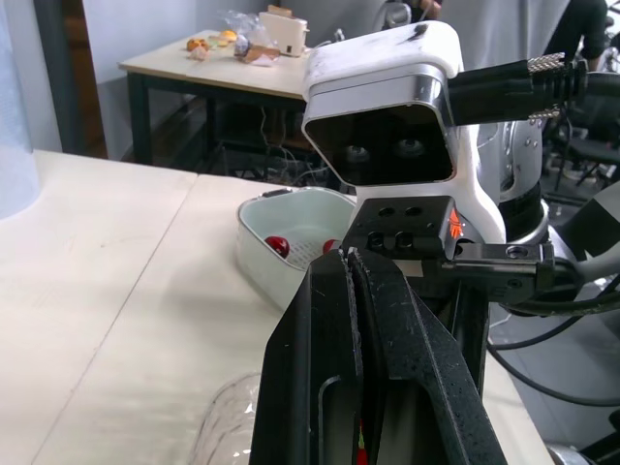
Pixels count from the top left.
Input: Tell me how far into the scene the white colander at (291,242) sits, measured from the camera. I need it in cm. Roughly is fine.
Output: Maybe 48 cm.
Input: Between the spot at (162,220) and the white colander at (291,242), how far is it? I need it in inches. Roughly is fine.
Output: About 7 in apart.
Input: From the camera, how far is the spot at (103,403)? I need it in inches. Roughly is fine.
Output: It's about 11 in away.
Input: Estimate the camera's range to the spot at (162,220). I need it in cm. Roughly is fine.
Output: The camera is 51 cm from the spot at (162,220).
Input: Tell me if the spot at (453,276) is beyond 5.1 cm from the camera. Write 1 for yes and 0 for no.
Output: 1
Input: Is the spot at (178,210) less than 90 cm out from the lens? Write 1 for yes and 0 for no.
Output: 1
